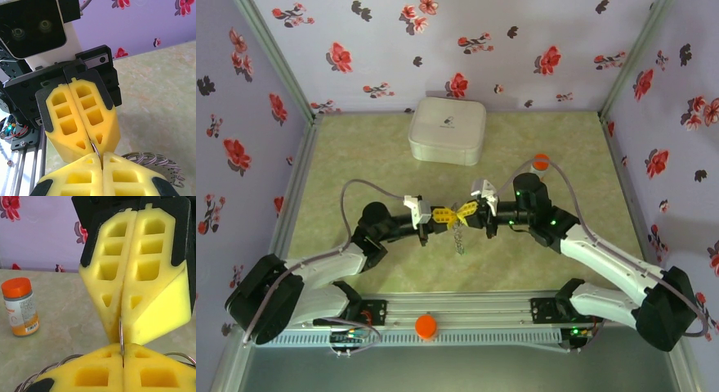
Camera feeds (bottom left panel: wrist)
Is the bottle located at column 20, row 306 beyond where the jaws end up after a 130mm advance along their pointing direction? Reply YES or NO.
YES
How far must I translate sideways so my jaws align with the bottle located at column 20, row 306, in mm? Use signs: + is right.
-195
